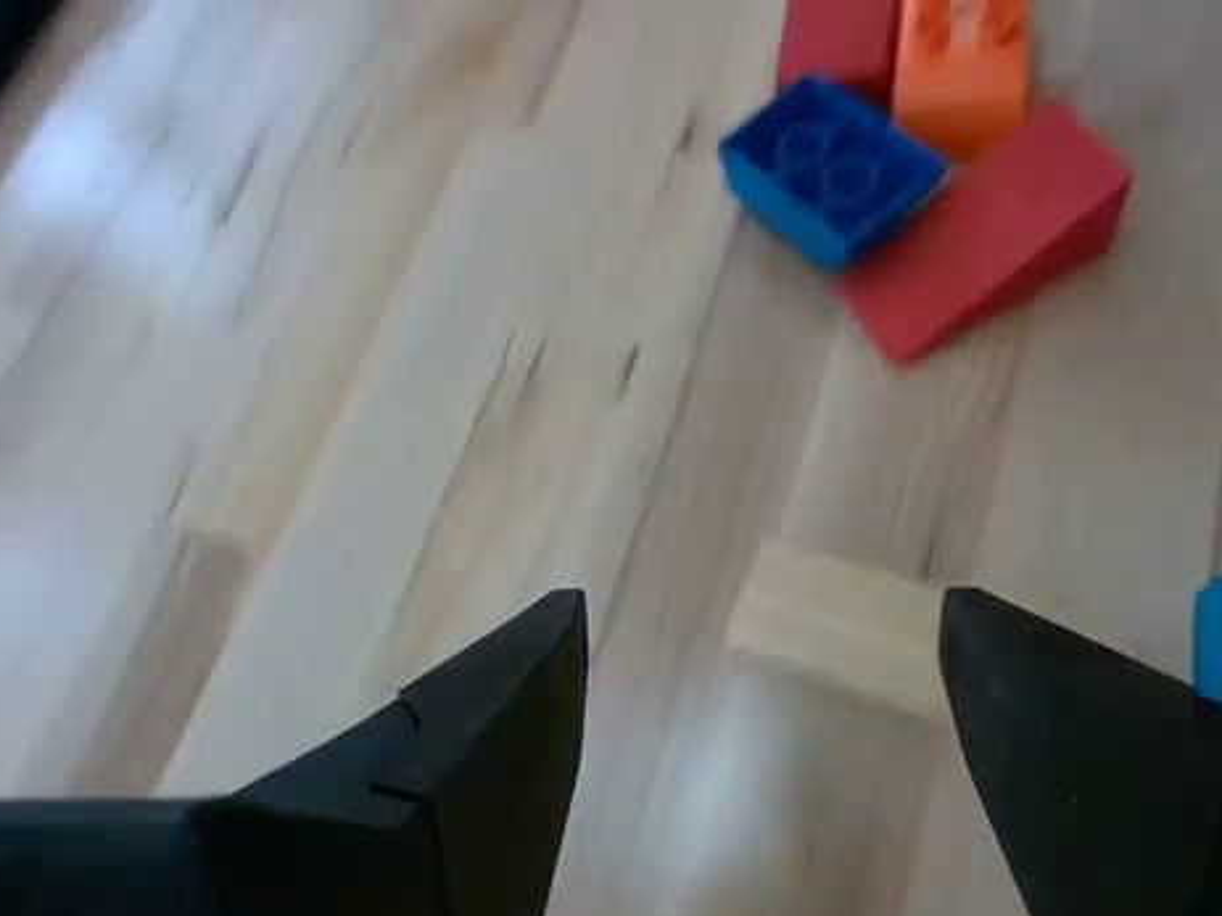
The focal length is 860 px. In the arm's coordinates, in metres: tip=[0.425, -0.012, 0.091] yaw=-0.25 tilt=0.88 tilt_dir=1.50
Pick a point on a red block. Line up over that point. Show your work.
Red block: pixel (1020, 223)
Going straight down, the gripper lands at: (814, 757)
Offset right in the picture ~ 0.057 m
Offset up in the picture ~ 0.107 m
Picture right, in the arm's axes = (cos(yaw), sin(yaw)) = (cos(-0.25), sin(-0.25)) = (0.969, -0.247)
Picture up, in the arm's axes = (-sin(yaw), cos(yaw)) = (0.247, 0.969)
Move = offset right * picture right + offset up * picture up = 0.057 * (0.969, -0.247) + 0.107 * (0.247, 0.969) = (0.082, 0.090) m
New position = tip + move = (0.425, -0.012) + (0.082, 0.090) = (0.507, 0.078) m
Length of the move = sqrt(0.082**2 + 0.090**2) = 0.122 m
Lined up before the move (within 0.02 m)? 0.122 >= 0.02, so no
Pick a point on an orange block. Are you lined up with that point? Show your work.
Orange block: pixel (959, 77)
Going straight down, the gripper lands at: (814, 757)
Offset right in the picture ~ 0.051 m
Offset up in the picture ~ 0.152 m
Picture right, in the arm's axes = (cos(yaw), sin(yaw)) = (cos(-0.25), sin(-0.25)) = (0.969, -0.247)
Picture up, in the arm's axes = (-sin(yaw), cos(yaw)) = (0.247, 0.969)
Move = offset right * picture right + offset up * picture up = 0.051 * (0.969, -0.247) + 0.152 * (0.247, 0.969) = (0.087, 0.135) m
New position = tip + move = (0.425, -0.012) + (0.087, 0.135) = (0.512, 0.123) m
Length of the move = sqrt(0.087**2 + 0.135**2) = 0.161 m
Lined up (within 0.02 m)? 0.161 >= 0.02, so no
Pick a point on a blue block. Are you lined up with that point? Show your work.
Blue block: pixel (830, 172)
Going straight down, the gripper lands at: (814, 757)
Offset right in the picture ~ 0.017 m
Offset up in the picture ~ 0.127 m
Picture right, in the arm's axes = (cos(yaw), sin(yaw)) = (cos(-0.25), sin(-0.25)) = (0.969, -0.247)
Picture up, in the arm's axes = (-sin(yaw), cos(yaw)) = (0.247, 0.969)
Move = offset right * picture right + offset up * picture up = 0.017 * (0.969, -0.247) + 0.127 * (0.247, 0.969) = (0.048, 0.119) m
New position = tip + move = (0.425, -0.012) + (0.048, 0.119) = (0.473, 0.107) m
Length of the move = sqrt(0.048**2 + 0.119**2) = 0.128 m
Lined up (within 0.02 m)? 0.128 >= 0.02, so no
